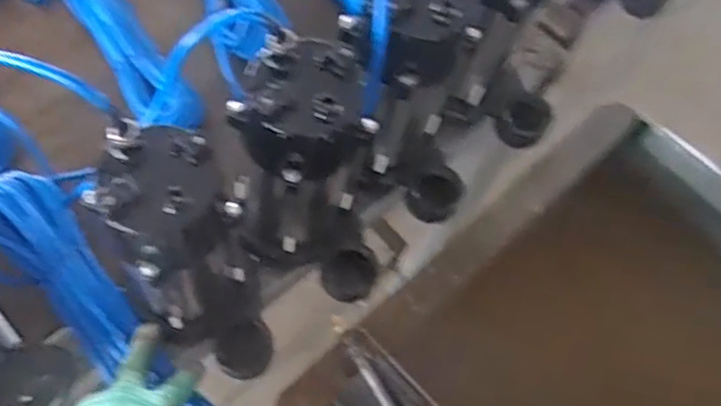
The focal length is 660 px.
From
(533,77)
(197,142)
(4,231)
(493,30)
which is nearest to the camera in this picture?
(197,142)

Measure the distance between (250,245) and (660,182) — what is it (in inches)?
19.03

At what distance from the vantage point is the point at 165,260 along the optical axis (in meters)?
0.449

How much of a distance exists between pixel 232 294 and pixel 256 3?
1.107 ft

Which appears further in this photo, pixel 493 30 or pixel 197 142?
pixel 493 30

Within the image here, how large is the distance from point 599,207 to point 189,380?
1.767 feet

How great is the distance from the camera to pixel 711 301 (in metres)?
0.841

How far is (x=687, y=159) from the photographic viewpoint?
2.607ft

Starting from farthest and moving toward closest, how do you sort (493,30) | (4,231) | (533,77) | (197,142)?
(533,77) > (493,30) > (4,231) > (197,142)

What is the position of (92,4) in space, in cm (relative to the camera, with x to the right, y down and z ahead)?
(-29.8, -21.8, 72.5)

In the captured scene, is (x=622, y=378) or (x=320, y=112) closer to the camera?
(x=320, y=112)

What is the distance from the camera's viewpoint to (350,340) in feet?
2.002

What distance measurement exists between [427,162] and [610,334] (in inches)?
14.49

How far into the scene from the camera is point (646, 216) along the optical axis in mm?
830

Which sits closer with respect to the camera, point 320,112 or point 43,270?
point 320,112

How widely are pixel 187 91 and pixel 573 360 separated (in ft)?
1.963

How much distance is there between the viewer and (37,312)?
584 mm

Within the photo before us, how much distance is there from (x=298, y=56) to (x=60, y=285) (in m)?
0.307

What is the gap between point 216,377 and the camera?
1.169m

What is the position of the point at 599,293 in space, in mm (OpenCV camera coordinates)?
(302, 119, 886)

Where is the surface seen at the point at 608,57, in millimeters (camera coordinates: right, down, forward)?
(710, -415, 2087)

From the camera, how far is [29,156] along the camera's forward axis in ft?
2.204

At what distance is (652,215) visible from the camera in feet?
2.717
